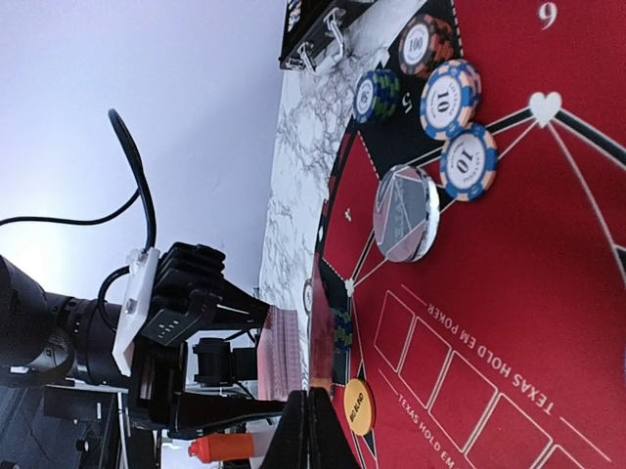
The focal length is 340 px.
**Question:** What's the range from the camera to point [102, 18]?
A) 15.7cm
B) 28.0cm
C) 49.9cm
**Answer:** C)

**Question:** how much further back is point [388, 427] compared to point [21, 273]
A) 60.0cm
B) 7.4cm
C) 29.9cm
D) 14.9cm
**Answer:** B)

**Question:** how far apart point [102, 18] and point [535, 250]
A) 240.4cm
B) 76.8cm
C) 43.4cm
D) 135.9cm
**Answer:** B)

**Question:** Looking at this photo, what's the depth of point [178, 283]?
A) 19.1cm
B) 28.5cm
C) 12.8cm
**Answer:** C)

**Question:** Give the depth of point [155, 135] relative to the camera.
A) 31.8cm
B) 60.5cm
**Answer:** B)

**Question:** Find the distance between point [22, 250] and point [388, 427].
A) 42.0cm
B) 83.9cm
C) 10.5cm
D) 21.0cm
**Answer:** B)

